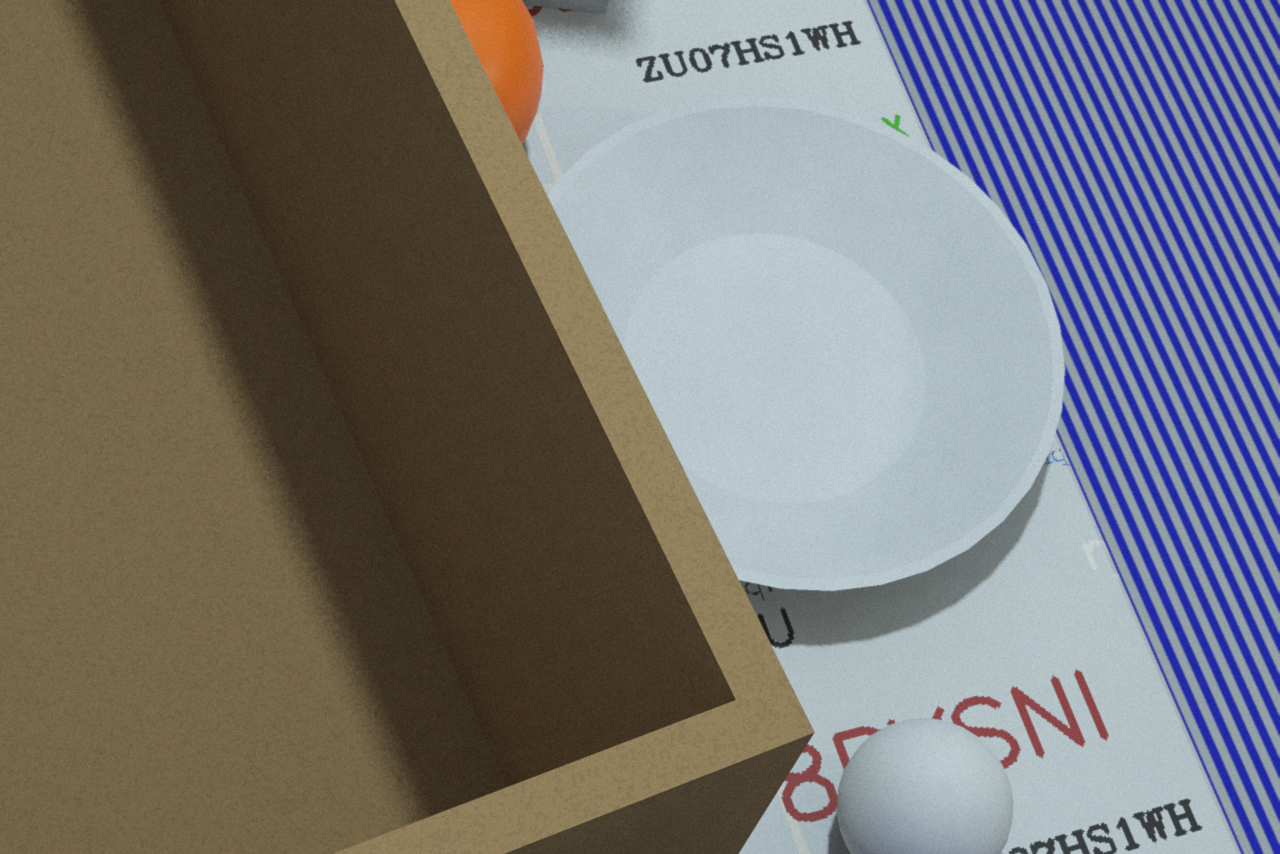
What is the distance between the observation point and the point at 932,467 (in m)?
0.616

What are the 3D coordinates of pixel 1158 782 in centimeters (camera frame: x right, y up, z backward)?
(12.5, -8.6, -59.6)

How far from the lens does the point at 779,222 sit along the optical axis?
647 mm

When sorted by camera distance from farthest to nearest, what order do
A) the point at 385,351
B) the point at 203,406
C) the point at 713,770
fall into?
1. the point at 203,406
2. the point at 385,351
3. the point at 713,770

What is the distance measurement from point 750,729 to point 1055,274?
4.749 ft

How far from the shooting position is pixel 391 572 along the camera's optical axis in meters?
0.586

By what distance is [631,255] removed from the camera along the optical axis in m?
0.632

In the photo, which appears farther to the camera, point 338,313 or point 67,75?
point 67,75

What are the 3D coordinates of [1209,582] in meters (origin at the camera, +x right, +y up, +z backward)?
(0.394, -0.108, -1.711)

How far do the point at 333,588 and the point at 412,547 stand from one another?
0.022m

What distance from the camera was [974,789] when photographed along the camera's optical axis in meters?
0.545

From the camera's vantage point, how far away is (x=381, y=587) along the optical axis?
0.584 m

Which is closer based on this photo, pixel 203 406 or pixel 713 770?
pixel 713 770

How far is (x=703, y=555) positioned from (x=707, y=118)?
0.248 metres

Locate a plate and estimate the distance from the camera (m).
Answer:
[821,333], 0.635 m

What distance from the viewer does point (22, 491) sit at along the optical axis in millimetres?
581

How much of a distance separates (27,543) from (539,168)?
16.8 centimetres

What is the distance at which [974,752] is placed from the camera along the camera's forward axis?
0.551 meters
